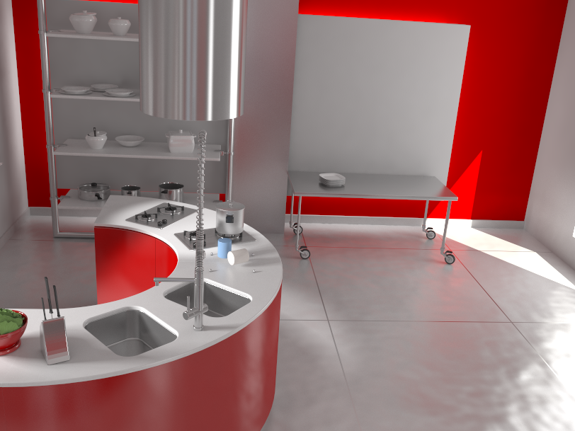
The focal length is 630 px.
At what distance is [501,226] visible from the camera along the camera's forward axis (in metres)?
7.18

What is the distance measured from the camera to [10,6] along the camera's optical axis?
5.93 metres

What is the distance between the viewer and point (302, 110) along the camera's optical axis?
20.5ft

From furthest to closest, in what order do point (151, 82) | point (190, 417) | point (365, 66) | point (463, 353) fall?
point (365, 66)
point (463, 353)
point (151, 82)
point (190, 417)

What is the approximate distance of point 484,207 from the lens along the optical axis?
7104mm

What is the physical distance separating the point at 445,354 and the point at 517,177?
10.5ft

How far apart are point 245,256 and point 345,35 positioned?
3237mm

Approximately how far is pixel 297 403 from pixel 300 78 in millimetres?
3367

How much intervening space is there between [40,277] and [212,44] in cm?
283

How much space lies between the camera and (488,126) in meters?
6.78

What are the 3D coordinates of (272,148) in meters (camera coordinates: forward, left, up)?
(6.28, 0.14, 0.67)

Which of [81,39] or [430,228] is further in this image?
[430,228]

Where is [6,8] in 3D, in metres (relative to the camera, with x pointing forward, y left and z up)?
(5.84, 2.60, 1.92)

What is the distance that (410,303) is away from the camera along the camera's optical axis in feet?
17.3

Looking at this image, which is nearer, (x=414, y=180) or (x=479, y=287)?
(x=479, y=287)

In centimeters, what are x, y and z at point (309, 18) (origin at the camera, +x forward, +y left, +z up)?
(596, -21, 187)

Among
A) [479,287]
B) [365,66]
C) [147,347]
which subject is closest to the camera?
[147,347]

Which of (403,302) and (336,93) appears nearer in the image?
(403,302)

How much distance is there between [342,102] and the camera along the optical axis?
20.5 feet

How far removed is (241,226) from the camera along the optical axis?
4.02 metres

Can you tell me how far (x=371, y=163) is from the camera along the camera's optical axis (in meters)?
6.50

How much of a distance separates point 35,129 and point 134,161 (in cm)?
109

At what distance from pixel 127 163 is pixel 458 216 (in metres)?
3.68
